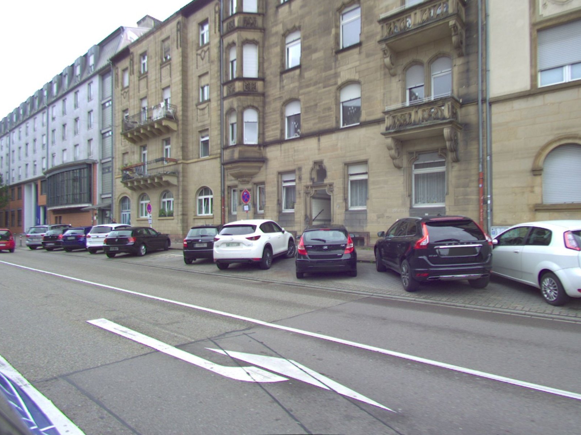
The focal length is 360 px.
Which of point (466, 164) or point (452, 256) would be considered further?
point (466, 164)

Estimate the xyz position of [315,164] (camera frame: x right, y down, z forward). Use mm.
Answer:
(1232, -2566, 17799)

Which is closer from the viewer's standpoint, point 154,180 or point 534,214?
point 534,214

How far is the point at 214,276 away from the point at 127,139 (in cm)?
2133

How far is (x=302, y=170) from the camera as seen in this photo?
18133 millimetres

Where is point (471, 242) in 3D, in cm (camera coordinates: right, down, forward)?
(368, 50, 723)

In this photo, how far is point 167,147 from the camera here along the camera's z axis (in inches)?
1053

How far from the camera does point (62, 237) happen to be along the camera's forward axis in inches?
863

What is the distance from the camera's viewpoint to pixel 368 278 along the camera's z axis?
10055mm

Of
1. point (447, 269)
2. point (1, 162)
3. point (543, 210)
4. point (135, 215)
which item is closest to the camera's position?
point (447, 269)

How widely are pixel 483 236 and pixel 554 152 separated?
6640 millimetres

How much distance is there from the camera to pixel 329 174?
1704 centimetres

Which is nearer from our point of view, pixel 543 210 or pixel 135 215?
pixel 543 210

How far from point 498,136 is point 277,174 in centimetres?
1060

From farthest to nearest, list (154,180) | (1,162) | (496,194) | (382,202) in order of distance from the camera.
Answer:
(1,162)
(154,180)
(382,202)
(496,194)

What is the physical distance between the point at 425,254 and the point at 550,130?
754 centimetres

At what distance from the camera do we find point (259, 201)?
20962 millimetres

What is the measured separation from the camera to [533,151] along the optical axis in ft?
38.0

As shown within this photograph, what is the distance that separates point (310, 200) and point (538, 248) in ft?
39.1

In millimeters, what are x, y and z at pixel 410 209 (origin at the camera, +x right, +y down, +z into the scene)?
(4816, -305, 14387)

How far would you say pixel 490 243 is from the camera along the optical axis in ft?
24.0

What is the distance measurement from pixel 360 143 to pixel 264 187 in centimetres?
624

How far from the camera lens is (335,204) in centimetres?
1677
